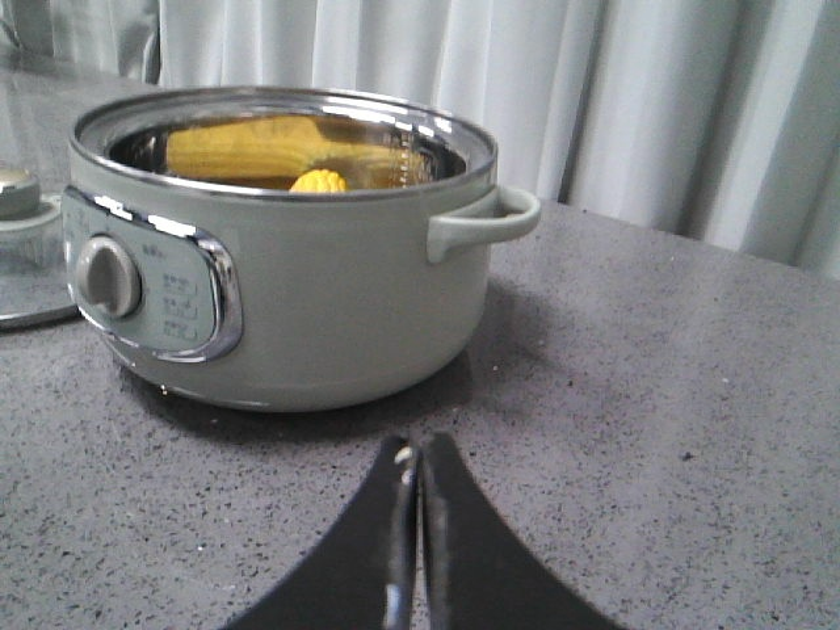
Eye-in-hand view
In the photo, compared with the ribbed yellow corn, is the lidless sage-green pot @ <327, 302> down or up?
a: up b: down
b
From where the camera sits, is the lidless sage-green pot @ <327, 302> farther or closer than the ribbed yellow corn?
a: farther b: closer
b
If the gripper fingers can only open to 50 centimetres, is the lidless sage-green pot @ <327, 302> too wide to fit between them?
a: No b: Yes
a
